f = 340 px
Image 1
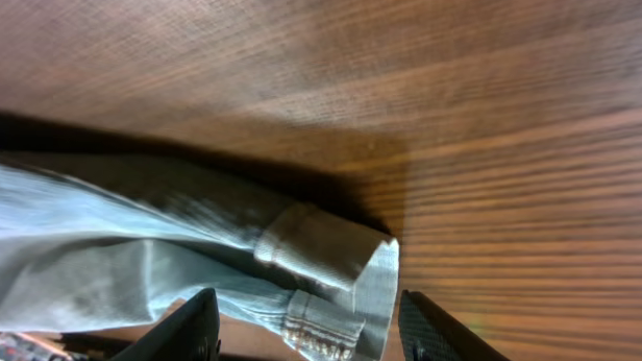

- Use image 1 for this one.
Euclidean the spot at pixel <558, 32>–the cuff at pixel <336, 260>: 8.4 cm
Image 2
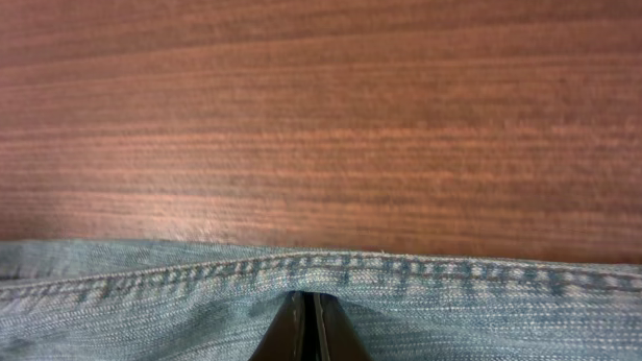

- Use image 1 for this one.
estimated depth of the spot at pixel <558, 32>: 7.4 cm
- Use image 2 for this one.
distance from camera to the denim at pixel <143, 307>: 11.4 cm
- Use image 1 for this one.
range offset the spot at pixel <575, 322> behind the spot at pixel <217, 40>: 5.3 cm
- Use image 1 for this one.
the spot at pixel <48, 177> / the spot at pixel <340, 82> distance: 12.9 cm
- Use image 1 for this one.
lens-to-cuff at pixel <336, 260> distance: 11.2 cm
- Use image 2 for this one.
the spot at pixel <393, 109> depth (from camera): 11.7 cm
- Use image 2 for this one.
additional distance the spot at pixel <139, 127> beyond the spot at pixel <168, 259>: 2.2 cm
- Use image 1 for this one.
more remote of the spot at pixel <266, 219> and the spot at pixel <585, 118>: the spot at pixel <266, 219>
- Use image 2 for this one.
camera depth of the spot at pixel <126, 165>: 13.7 cm
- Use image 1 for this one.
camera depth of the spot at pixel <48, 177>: 13.8 cm
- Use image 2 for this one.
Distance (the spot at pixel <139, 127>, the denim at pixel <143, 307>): 7.3 cm
